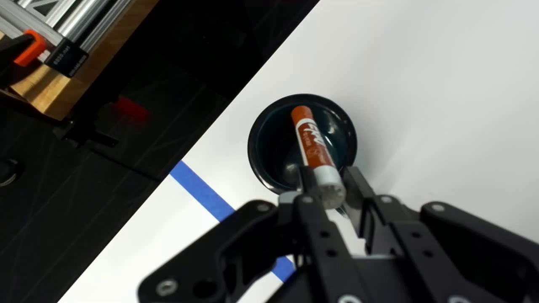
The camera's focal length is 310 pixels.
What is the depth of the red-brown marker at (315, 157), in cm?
18.8
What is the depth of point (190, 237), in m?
0.383
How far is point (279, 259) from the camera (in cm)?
35.8
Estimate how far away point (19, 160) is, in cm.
146.2
